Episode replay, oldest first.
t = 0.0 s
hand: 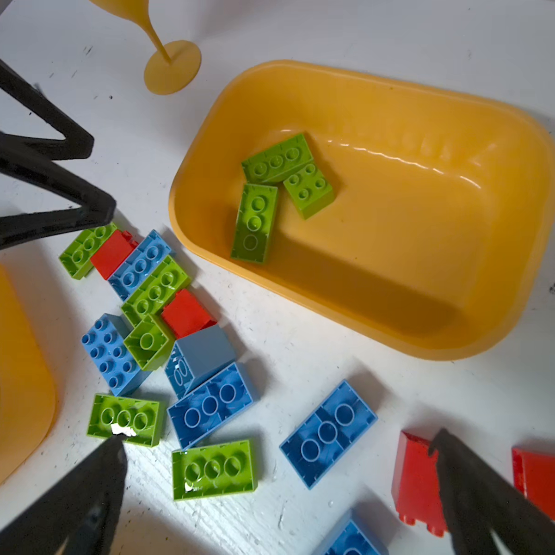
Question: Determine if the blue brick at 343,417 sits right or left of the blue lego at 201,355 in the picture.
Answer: right

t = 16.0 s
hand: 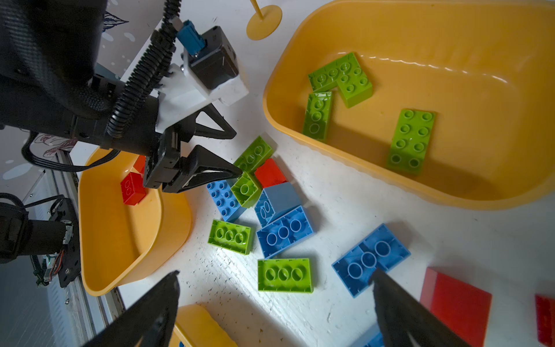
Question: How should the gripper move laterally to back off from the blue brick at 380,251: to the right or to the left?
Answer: left

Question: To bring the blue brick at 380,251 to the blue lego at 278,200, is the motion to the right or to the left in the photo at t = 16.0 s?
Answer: left

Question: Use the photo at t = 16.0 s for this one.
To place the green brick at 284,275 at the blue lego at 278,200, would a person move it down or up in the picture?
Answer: up

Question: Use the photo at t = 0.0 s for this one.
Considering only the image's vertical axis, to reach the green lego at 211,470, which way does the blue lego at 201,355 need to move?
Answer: down

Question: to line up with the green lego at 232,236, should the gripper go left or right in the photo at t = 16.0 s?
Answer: left

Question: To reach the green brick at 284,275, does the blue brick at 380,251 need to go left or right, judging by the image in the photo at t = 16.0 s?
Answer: left

